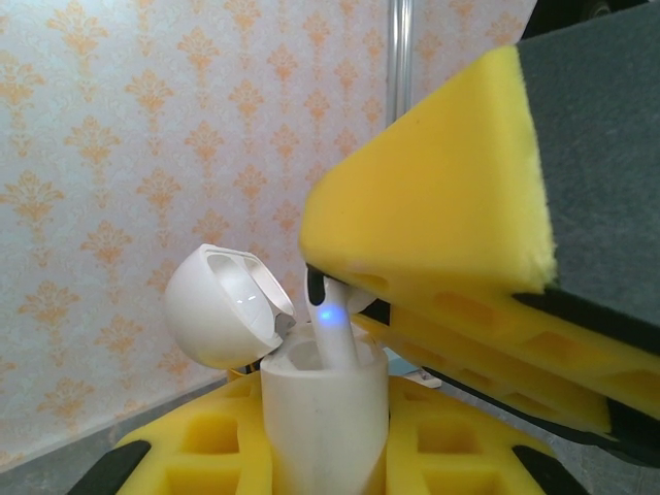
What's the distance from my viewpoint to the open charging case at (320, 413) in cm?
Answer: 5.7
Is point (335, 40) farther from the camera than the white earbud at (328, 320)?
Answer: yes
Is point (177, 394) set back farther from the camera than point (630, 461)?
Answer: yes
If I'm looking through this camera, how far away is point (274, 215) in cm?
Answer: 67.6
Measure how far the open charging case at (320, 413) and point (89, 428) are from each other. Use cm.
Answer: 58.1
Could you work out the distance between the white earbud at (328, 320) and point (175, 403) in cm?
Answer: 56.0
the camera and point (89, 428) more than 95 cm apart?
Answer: no
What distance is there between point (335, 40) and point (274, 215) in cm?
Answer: 32.5
